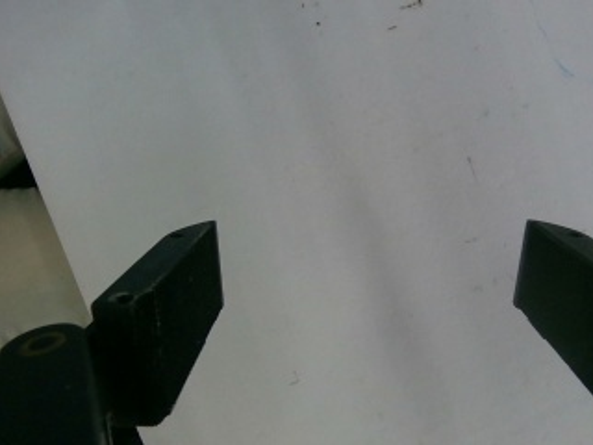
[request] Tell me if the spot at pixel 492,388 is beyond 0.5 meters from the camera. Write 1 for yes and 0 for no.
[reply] 0
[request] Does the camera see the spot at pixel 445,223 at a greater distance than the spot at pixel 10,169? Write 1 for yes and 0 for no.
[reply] 0
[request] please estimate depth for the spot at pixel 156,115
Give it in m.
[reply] 0.236
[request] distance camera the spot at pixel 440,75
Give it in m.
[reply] 0.214
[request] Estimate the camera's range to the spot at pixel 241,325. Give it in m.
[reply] 0.237
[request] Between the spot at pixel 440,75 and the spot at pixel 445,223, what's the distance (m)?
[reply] 0.081
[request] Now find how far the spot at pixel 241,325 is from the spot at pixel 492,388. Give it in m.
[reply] 0.149
